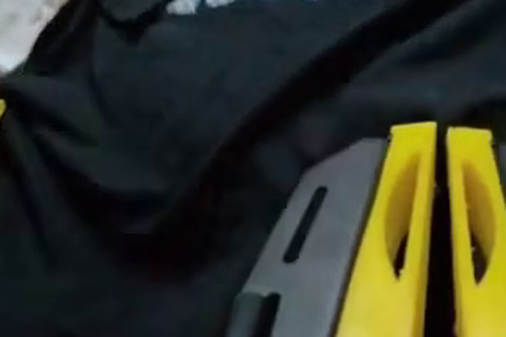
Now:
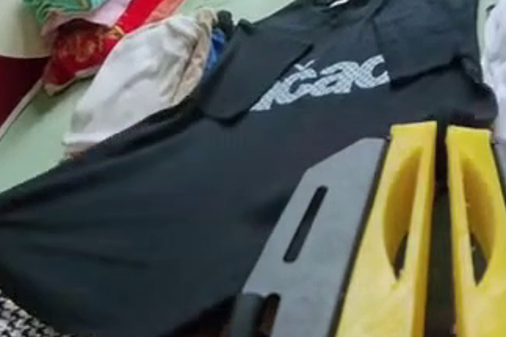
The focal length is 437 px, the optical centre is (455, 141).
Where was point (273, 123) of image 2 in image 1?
[198, 37]
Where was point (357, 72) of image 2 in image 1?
out of view
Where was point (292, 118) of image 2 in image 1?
[225, 32]
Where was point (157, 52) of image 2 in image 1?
out of view
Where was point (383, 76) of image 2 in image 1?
out of view
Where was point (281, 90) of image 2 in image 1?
out of view
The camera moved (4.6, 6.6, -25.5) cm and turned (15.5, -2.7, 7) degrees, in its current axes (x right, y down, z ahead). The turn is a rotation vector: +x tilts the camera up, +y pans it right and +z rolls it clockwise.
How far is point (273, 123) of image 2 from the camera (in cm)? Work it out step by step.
Match in image 1: (198, 37)
Lens distortion: too large to triangulate
Estimated depth ~ 63.0 cm
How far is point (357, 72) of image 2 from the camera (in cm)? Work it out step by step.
Match in image 1: out of view, so can't triangulate
Estimated depth ~ 67.1 cm
